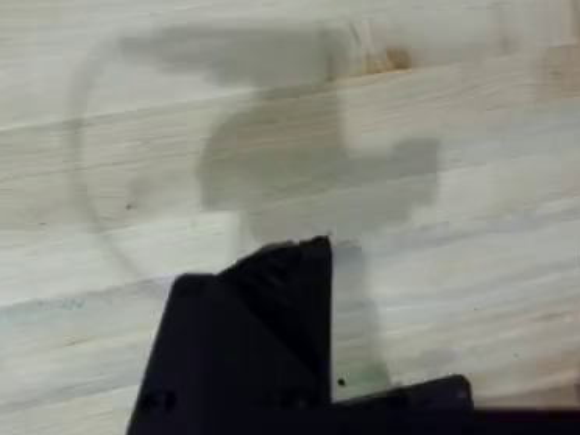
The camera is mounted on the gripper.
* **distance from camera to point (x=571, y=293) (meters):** 0.53
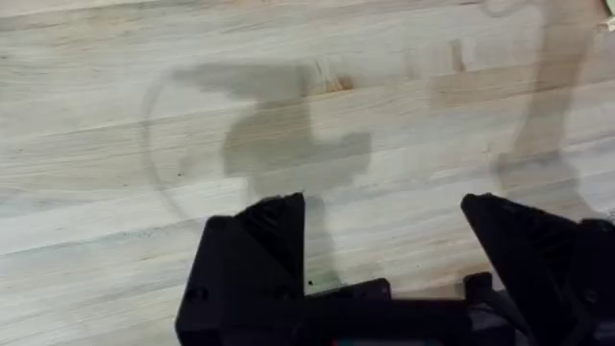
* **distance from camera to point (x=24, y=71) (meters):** 0.41
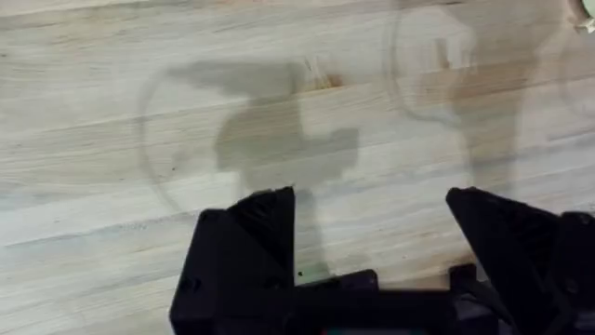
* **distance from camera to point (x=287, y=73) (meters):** 0.46
